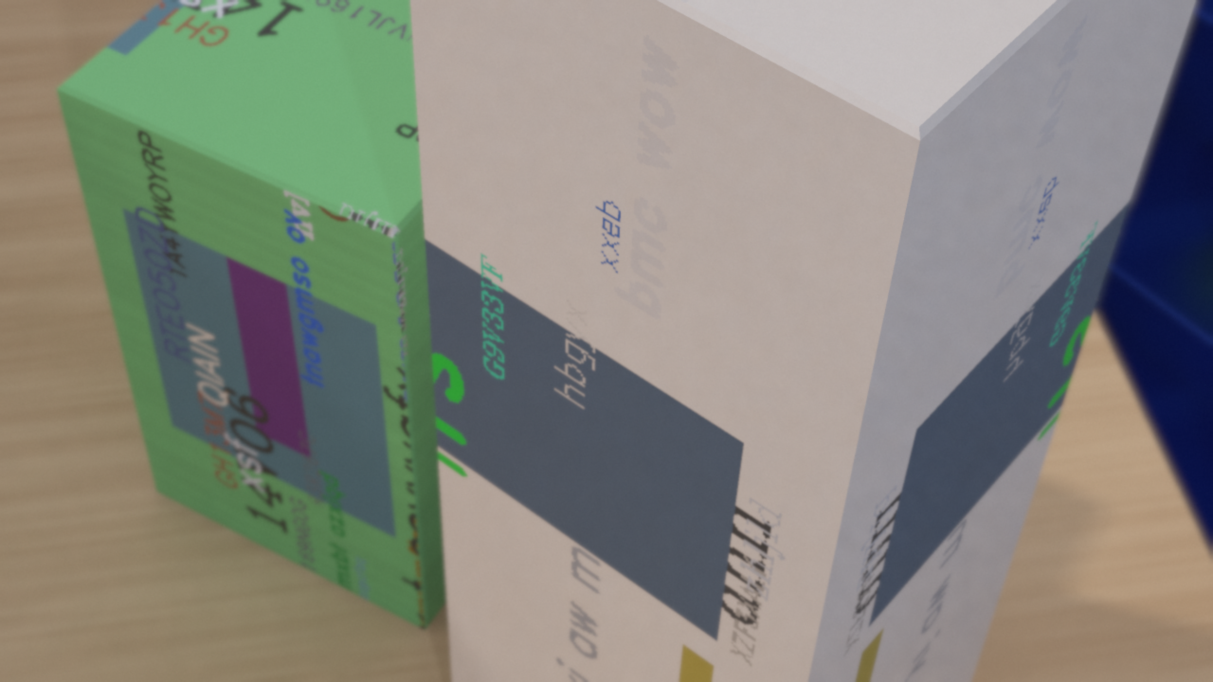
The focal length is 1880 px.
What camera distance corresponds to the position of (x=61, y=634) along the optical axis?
0.366 m

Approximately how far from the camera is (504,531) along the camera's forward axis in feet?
0.960

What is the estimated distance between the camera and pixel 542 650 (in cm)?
30.9

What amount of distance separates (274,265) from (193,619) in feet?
0.310

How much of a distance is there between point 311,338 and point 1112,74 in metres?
0.148

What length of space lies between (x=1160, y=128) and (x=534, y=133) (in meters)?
1.356

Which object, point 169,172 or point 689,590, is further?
point 169,172

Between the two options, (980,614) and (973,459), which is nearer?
(973,459)

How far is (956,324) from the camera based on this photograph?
22.7 cm

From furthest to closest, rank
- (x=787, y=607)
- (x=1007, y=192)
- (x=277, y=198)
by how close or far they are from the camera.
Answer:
(x=277, y=198) → (x=787, y=607) → (x=1007, y=192)

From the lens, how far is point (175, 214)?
314 mm

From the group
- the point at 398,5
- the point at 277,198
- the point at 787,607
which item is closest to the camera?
the point at 787,607

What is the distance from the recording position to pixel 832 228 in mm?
199

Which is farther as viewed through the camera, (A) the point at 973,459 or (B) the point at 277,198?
(B) the point at 277,198

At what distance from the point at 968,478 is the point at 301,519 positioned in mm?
144

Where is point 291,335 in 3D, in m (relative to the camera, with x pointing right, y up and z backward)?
(-0.054, 0.001, -0.320)

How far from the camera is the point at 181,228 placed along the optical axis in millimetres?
316

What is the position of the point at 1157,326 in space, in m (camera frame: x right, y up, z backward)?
(0.477, 0.013, -1.625)

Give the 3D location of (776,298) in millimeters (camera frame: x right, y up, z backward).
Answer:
(19, 5, -213)

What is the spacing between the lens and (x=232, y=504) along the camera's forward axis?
0.374m

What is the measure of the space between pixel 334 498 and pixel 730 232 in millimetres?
160

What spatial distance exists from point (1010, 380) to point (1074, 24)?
0.072 m

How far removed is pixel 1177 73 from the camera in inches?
57.80
